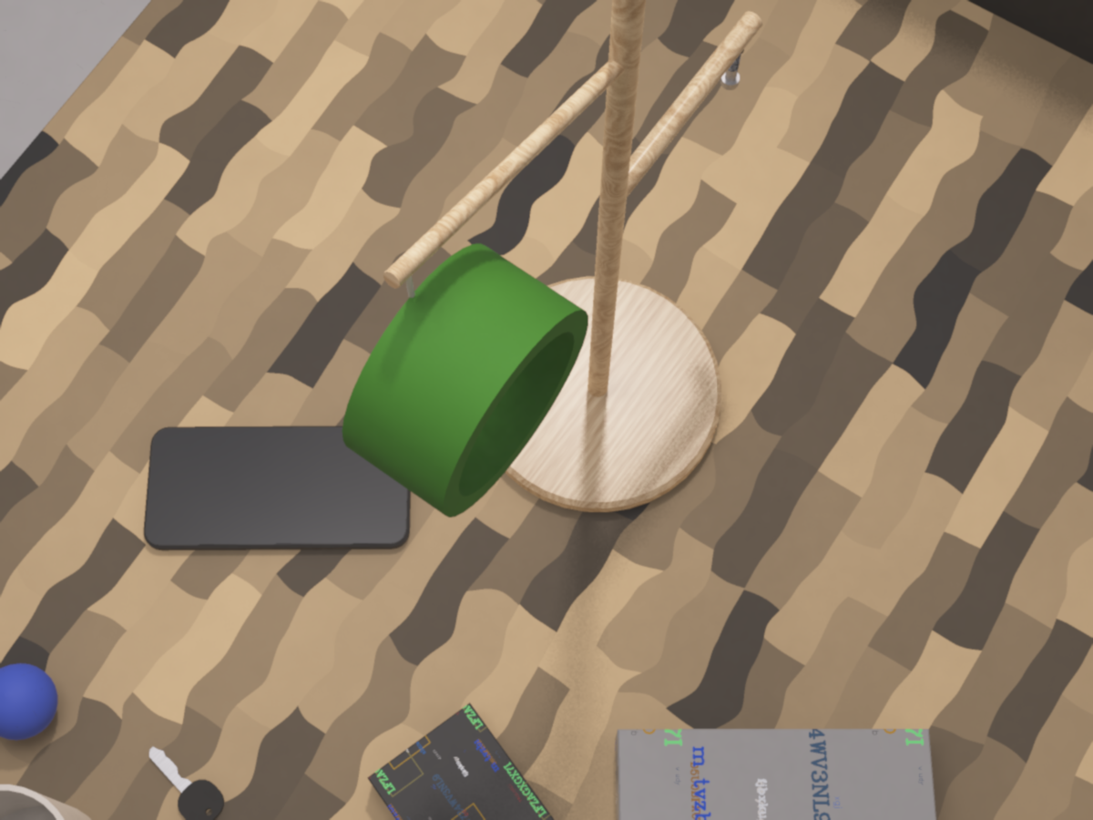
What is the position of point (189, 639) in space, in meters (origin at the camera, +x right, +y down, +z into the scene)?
(-0.210, 0.135, 0.948)

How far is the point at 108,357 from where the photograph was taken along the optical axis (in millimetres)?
1009

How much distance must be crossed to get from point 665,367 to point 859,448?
0.424ft

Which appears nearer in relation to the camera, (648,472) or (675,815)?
(675,815)

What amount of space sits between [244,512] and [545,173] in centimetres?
29.5

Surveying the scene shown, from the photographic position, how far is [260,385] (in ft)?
3.289

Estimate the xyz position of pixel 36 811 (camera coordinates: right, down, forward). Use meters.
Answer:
(-0.289, 0.227, 0.910)

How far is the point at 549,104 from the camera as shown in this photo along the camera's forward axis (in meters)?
1.071

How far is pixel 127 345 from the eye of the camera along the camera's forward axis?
1012 millimetres

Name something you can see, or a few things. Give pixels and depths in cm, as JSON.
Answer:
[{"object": "phone", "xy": [269, 491], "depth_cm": 97.0}, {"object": "ball", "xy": [25, 701], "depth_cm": 89.5}]

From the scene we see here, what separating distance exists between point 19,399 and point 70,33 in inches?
52.67

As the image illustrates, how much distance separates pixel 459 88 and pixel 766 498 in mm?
345

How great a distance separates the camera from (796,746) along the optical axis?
2.917 ft

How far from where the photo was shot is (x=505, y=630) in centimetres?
94.9

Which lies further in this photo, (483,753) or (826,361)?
(826,361)

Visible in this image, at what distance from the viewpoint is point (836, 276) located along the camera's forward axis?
102.8 cm

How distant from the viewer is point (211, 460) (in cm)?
97.7

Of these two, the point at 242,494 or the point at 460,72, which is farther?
the point at 460,72
